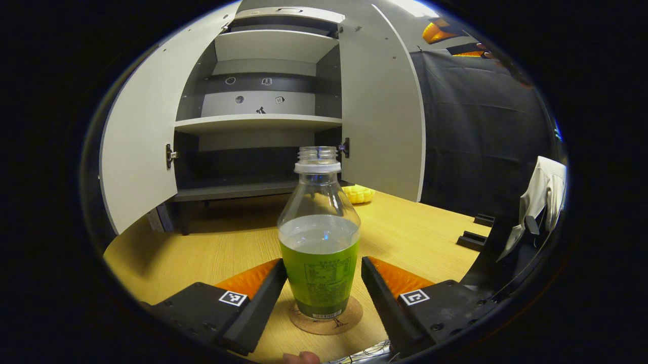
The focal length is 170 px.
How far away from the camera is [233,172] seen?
1.750 feet

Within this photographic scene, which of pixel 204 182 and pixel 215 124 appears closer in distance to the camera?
pixel 215 124

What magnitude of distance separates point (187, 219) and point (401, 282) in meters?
0.595

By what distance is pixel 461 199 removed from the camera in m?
0.732

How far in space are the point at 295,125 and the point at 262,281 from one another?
438 mm

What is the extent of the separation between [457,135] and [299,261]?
1071mm

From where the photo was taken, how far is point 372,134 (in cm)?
31.7

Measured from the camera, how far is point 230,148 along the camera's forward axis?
51.0 centimetres

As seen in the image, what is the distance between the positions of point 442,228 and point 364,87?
0.480 meters

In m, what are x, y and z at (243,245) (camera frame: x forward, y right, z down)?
(0.307, -0.180, 0.156)

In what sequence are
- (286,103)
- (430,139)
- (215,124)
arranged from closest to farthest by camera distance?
(215,124)
(286,103)
(430,139)

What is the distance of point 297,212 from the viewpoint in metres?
0.111

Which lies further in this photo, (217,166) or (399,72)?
(217,166)

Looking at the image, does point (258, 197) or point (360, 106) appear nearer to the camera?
point (360, 106)

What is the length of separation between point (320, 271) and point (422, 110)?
29.1cm

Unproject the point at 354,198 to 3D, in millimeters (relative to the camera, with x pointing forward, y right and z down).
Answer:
(549, 105, 54)

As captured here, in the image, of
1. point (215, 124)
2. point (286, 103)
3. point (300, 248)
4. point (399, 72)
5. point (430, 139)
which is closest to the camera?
point (300, 248)

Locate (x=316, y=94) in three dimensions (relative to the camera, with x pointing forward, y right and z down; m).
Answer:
(0.596, -0.031, -0.438)

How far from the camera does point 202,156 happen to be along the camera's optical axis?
1.527ft

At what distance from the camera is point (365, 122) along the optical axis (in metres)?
0.331

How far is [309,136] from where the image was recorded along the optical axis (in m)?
0.633

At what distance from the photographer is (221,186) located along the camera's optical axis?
0.369m

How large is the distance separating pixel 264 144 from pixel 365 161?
401 millimetres
